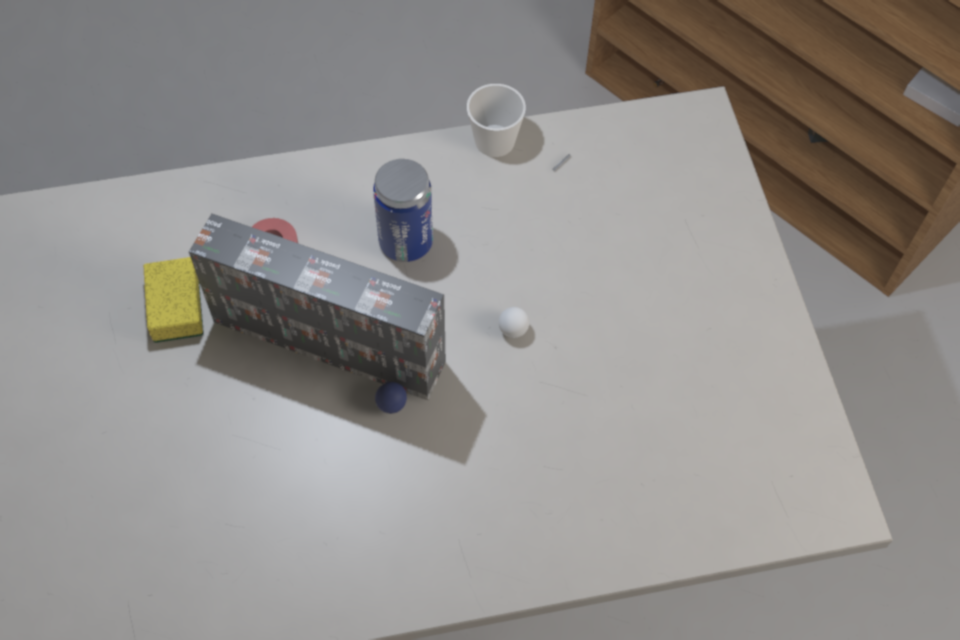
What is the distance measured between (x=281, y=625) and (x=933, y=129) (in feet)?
5.06

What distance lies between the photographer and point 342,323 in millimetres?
1489

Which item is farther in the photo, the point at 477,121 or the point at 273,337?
the point at 477,121

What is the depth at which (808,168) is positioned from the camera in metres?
2.65

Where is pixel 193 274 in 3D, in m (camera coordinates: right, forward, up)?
(-0.372, 1.626, 0.059)

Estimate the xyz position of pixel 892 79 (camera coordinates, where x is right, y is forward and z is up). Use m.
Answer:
(0.779, 2.366, 0.454)

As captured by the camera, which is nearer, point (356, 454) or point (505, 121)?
point (356, 454)

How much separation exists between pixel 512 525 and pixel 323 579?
0.23 meters

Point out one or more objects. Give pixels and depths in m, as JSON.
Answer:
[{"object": "box", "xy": [321, 305], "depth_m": 1.469}, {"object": "sponge", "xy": [172, 300], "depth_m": 1.607}]

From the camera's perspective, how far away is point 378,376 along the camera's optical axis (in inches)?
62.21

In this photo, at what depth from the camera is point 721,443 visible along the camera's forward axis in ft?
5.13

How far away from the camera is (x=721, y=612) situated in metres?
2.36

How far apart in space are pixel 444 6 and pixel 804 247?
1.06 metres

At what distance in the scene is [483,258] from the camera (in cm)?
168.9

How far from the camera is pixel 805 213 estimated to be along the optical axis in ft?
9.12

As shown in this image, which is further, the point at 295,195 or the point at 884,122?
the point at 884,122

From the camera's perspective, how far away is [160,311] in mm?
1599

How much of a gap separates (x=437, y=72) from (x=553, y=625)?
1.35m
